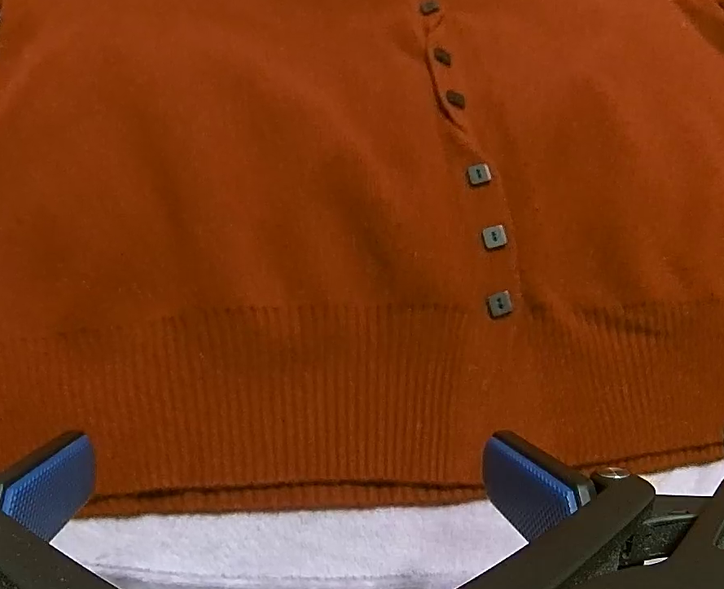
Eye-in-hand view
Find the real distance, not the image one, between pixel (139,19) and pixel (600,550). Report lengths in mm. The distance separating pixel (139,19) and pixel (600,550) is roughly 305 millimetres.
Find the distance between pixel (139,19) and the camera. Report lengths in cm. The range from the camera to pixel (139,19) is 27.6 centimetres.
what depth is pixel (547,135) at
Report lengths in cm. Seen from the camera, pixel (547,135) lies at a depth of 27.3 centimetres.
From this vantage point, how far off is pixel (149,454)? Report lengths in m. Pixel (149,454) is at a depth of 0.206 metres.
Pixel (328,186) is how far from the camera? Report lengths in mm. The camera is separated from pixel (328,186) by 247 millimetres.
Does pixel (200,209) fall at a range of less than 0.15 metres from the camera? No
